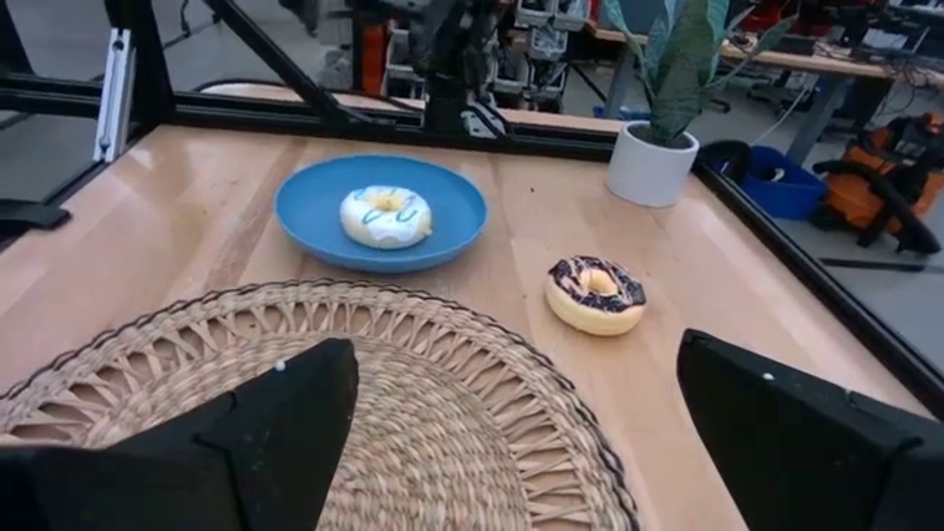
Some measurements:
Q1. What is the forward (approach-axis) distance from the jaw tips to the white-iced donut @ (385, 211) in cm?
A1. 31.5 cm

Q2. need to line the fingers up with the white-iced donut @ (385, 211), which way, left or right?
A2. left

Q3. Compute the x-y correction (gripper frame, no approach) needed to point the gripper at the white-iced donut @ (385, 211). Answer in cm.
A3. left 8.9 cm and down 4.5 cm

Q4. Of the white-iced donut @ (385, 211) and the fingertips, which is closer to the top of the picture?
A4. the white-iced donut @ (385, 211)

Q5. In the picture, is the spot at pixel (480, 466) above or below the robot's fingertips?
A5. below

